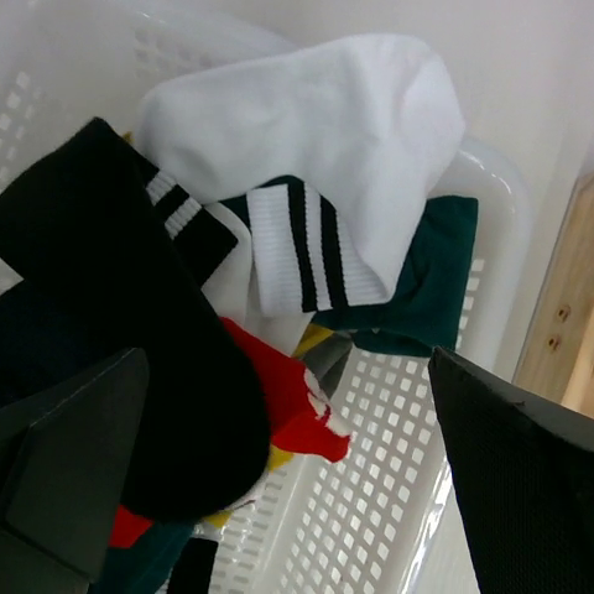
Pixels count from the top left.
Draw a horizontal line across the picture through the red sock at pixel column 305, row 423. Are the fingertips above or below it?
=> above
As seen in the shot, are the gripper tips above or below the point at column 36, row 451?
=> above
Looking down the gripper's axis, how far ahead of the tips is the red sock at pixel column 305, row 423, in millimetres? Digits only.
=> 18
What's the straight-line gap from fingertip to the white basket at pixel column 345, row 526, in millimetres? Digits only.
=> 171
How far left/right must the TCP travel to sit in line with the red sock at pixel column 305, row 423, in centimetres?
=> right 1.0
